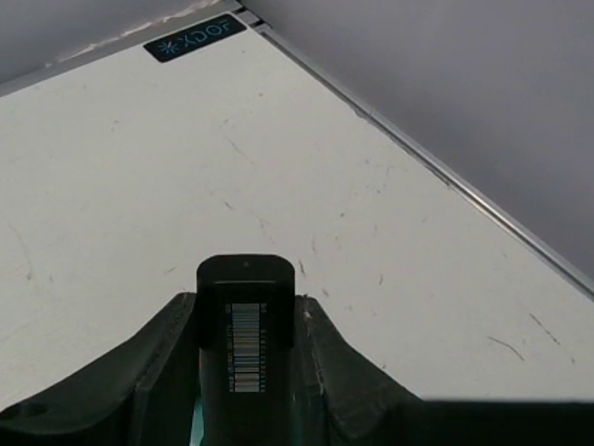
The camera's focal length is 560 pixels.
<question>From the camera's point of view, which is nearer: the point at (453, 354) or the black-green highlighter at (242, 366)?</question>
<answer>the black-green highlighter at (242, 366)</answer>
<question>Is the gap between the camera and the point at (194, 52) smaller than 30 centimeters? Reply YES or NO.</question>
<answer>NO</answer>
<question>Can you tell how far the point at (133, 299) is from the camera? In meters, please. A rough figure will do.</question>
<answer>0.38 meters</answer>
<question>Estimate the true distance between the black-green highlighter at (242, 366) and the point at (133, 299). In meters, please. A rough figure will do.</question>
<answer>0.26 meters</answer>
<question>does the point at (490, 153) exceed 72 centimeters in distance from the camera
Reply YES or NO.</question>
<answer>NO</answer>
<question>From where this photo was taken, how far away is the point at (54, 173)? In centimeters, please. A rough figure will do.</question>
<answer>44 centimeters</answer>
